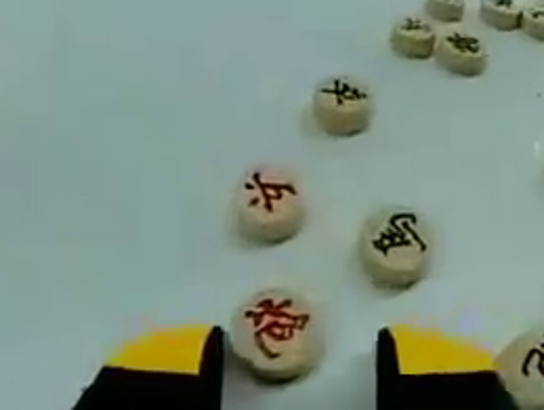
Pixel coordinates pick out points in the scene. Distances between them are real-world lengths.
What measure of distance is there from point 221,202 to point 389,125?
0.08 meters

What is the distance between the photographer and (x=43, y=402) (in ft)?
0.40

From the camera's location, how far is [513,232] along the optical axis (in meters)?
0.15

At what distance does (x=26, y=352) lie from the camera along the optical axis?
0.13 metres

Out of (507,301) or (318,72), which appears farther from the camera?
(318,72)

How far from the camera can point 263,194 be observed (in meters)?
0.15

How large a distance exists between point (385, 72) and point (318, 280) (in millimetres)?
118

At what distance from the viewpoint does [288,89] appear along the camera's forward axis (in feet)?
0.67

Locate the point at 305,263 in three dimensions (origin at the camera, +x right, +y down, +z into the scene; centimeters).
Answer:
(1.1, 2.0, 15.1)

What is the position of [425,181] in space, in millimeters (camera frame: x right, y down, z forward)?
(61, -8, 168)

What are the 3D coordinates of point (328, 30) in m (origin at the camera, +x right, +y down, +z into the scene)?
(0.032, -0.097, 0.232)

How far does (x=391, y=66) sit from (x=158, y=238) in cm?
14.3

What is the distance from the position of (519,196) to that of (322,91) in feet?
0.31

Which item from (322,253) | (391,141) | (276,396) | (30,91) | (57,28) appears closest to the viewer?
(276,396)

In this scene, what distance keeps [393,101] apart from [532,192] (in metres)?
0.08

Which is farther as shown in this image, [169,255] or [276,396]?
[169,255]

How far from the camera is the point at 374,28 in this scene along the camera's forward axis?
232 millimetres

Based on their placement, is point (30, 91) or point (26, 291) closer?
point (26, 291)

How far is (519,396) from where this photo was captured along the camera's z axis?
0.11 metres

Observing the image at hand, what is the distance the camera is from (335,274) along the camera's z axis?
148mm

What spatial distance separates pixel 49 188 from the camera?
171 millimetres

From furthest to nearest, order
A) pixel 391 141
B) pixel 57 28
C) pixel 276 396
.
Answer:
1. pixel 57 28
2. pixel 391 141
3. pixel 276 396

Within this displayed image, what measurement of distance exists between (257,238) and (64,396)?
0.286ft
